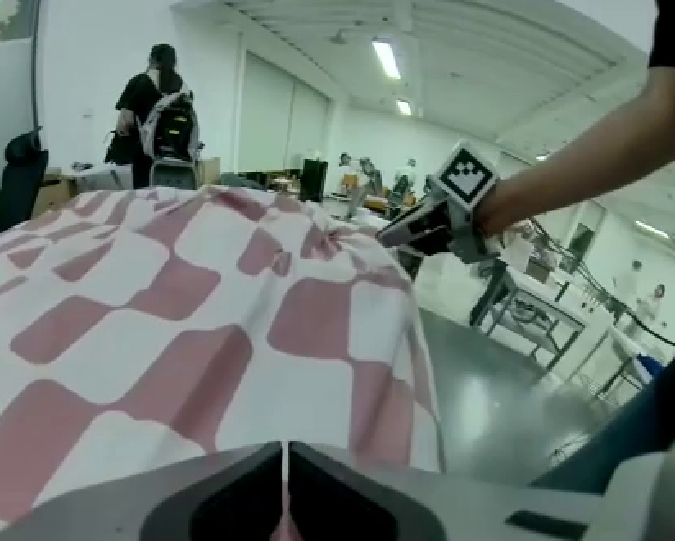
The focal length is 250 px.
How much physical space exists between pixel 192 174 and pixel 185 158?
0.385ft

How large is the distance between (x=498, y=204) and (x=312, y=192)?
18.094 feet

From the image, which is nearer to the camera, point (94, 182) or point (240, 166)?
point (94, 182)

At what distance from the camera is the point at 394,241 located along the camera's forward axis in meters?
0.397

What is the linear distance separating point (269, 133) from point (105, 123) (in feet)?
9.465

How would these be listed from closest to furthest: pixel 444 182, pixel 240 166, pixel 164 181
pixel 444 182 < pixel 164 181 < pixel 240 166

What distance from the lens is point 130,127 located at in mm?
1291

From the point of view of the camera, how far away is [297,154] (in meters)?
5.197

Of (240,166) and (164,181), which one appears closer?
(164,181)

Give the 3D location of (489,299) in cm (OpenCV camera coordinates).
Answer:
(138.8, 21.2, 216.2)

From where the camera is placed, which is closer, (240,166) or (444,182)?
(444,182)

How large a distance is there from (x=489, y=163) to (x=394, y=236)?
0.167 meters

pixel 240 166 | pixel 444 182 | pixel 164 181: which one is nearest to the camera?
pixel 444 182

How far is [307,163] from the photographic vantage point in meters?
5.263

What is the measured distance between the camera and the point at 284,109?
4240 mm

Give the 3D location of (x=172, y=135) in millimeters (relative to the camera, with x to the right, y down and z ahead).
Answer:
(-978, -914, 1303)

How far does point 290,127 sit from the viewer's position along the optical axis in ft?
15.171

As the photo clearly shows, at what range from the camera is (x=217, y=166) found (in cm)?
292.7

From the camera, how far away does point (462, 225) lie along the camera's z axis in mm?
353

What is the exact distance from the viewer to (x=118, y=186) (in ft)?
5.096

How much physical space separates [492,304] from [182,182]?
2652mm

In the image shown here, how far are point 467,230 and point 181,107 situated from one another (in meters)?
1.766

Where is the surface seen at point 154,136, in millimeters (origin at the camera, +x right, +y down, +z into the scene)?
(-1060, -891, 1226)
